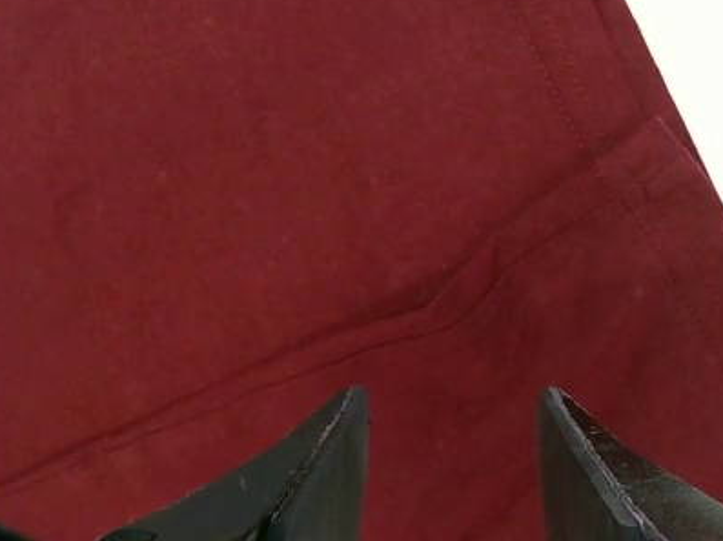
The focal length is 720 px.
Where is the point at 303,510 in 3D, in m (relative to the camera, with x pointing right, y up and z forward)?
(-0.007, -0.029, 0.087)

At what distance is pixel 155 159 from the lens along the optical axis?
22.2 centimetres

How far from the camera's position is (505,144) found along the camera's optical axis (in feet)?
0.652

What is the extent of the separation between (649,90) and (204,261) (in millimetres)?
136

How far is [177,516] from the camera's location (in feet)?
0.275

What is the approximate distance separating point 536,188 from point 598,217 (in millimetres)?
19

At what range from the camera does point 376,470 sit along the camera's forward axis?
21.1cm

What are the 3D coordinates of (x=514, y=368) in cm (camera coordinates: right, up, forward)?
(4.4, -2.8, 20.0)

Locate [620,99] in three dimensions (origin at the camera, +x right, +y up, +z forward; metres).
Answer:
(0.070, 0.047, 0.190)

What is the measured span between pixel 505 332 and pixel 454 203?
3.9 centimetres

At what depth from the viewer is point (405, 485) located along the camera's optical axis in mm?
210

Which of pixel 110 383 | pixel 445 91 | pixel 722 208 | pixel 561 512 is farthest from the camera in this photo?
pixel 110 383

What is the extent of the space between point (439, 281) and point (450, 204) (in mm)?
22

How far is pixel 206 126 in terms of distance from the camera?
0.218 m

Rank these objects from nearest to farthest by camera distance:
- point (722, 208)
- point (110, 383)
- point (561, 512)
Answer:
1. point (561, 512)
2. point (722, 208)
3. point (110, 383)

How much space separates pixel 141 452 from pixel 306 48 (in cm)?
13.2

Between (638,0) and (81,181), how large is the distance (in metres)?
0.168

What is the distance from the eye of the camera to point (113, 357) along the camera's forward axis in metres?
0.230

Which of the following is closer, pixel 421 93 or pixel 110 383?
pixel 421 93

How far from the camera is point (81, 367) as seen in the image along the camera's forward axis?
0.764 feet

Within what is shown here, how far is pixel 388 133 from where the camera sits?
0.206 m

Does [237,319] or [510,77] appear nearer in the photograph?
[510,77]
